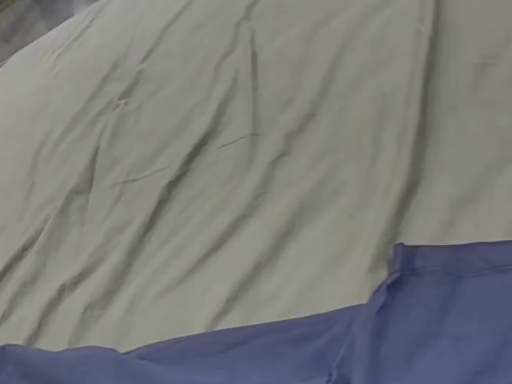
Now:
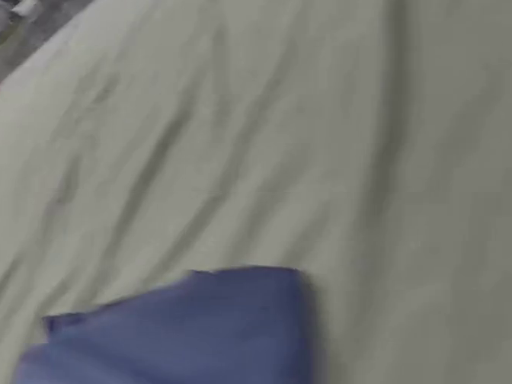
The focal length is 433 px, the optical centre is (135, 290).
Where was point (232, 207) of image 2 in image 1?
[261, 225]
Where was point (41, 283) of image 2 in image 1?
[56, 270]
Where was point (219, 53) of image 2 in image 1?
[251, 73]
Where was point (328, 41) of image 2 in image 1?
[360, 84]
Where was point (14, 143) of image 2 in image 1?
[21, 123]
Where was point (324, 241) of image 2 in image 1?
[346, 270]
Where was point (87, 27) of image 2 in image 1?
[105, 17]
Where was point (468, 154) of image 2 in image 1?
[477, 212]
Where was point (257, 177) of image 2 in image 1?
[287, 201]
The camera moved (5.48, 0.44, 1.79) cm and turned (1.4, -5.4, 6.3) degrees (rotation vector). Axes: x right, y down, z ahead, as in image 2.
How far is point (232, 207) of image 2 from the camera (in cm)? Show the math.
Same point in image 1: (261, 225)
Lens distortion: small
Corrected for the turn = (261, 225) rotated by (-1.4, 5.4, -6.3) degrees = (298, 218)
Shift in x = 298 - 232 = 66 px
Pixels from centre = 298 - 135 = 163 px
Depth = (focal length * move right - pixels from centre * move ahead) / shift = (433 * 5.48 - 163 * 1.79) / 66 = (2372.84 - 291.77) / 66 = 2081.07 / 66 = 31.5 cm
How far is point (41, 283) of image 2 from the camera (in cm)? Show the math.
Same point in image 1: (56, 270)
Lens distortion: small
Corrected for the turn = (56, 270) rotated by (-1.4, 5.4, -6.3) degrees = (96, 287)
Shift in x = 96 - 41 = 55 px
Pixels from centre = 96 - 135 = -39 px
Depth = (focal length * move right - pixels from centre * move ahead) / shift = (433 * 5.48 - (-39) * 1.79) / 55 = (2372.84 - (-69.81)) / 55 = 2442.65 / 55 = 44.4 cm
